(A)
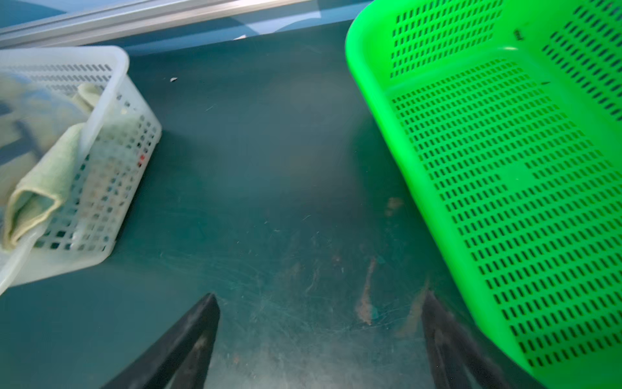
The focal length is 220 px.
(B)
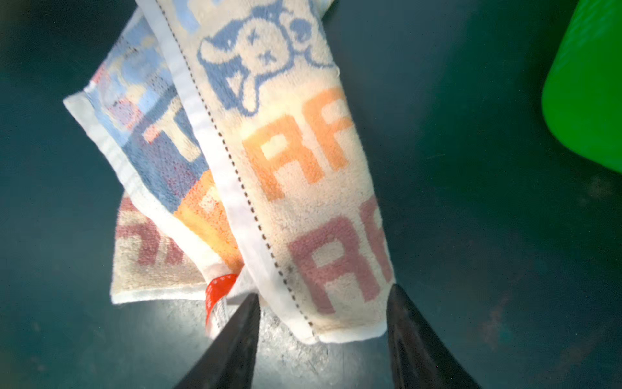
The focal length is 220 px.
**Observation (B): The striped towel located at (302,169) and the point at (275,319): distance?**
99mm

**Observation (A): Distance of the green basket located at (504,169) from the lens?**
228mm

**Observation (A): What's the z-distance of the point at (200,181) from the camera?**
296mm

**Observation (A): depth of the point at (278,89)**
328mm

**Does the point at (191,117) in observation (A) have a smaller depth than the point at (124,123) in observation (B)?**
No

